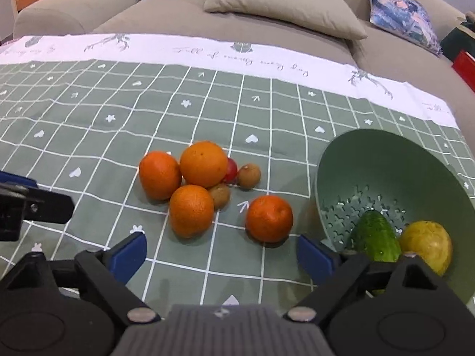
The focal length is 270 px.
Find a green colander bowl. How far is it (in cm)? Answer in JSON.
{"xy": [371, 168], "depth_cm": 26.8}
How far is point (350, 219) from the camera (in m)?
0.270
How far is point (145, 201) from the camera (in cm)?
26.6
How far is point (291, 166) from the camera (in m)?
0.312
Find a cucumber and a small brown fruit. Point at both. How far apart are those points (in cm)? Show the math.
Cucumber: at (375, 239), depth ≈ 17.0 cm
Small brown fruit: at (249, 173), depth ≈ 27.6 cm
Gap in the image plane ≈ 9.4 cm
Depth gap = 27.6 − 17.0 = 10.6 cm
Distance = √(gap in the image plane² + depth gap²) = √(9.4² + 10.6²) = 14.2 cm
